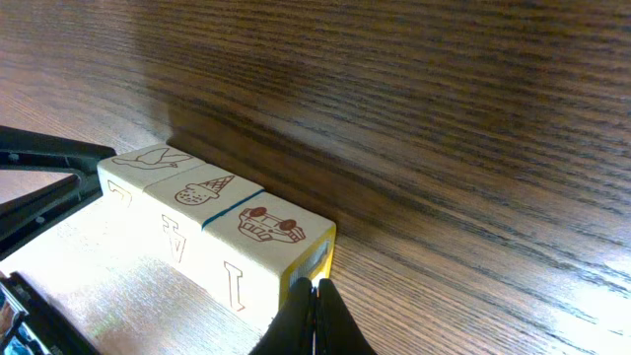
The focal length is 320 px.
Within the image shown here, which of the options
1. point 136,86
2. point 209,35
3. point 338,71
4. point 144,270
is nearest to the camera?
point 338,71

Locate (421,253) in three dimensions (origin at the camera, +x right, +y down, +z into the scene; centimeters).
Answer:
(3.2, 2.3, 9.3)

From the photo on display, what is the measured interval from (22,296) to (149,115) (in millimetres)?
483

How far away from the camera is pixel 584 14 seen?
0.06m

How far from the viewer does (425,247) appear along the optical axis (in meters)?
0.09

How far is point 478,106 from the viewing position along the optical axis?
7.3cm

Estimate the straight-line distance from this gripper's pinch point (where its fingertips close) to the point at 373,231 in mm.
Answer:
26

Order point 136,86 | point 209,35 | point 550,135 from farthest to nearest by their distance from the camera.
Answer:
point 136,86 > point 209,35 > point 550,135

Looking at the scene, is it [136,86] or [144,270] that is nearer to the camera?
[136,86]

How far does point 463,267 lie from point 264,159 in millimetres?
72

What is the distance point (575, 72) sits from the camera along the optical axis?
0.06 m

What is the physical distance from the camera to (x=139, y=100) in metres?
0.14

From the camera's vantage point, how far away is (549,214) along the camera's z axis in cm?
7.2

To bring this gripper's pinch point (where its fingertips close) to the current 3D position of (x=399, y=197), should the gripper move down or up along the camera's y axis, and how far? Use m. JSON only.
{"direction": "up", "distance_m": 0.029}

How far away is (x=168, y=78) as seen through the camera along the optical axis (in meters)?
0.13

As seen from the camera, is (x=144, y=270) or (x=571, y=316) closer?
(x=571, y=316)

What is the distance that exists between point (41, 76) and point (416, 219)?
233 millimetres

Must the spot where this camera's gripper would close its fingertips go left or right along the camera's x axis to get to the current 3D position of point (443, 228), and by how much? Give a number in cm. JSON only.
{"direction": "right", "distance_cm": 3.6}

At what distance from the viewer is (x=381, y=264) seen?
0.336 ft

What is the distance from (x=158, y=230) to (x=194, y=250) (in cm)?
1.9

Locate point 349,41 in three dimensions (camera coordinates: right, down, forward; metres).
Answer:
(0.010, -0.035, 0.084)

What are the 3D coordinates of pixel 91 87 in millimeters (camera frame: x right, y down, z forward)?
(-116, -47, 166)

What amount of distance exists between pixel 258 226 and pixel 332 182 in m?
0.03

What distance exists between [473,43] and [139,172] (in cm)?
11.3

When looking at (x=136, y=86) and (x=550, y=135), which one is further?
(x=136, y=86)

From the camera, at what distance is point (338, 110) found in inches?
3.63

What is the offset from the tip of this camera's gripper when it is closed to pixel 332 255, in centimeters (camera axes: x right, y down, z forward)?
(0.7, -0.7, 1.8)
